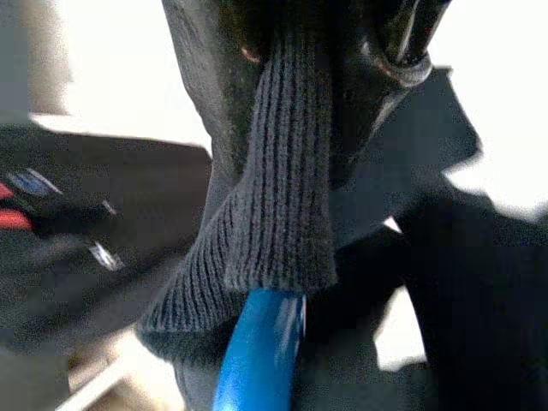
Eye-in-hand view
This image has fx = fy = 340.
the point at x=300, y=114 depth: 5.4 centimeters.
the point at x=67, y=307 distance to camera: 38.4 centimeters.
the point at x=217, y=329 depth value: 7.3 centimeters.
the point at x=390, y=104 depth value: 6.2 centimeters.
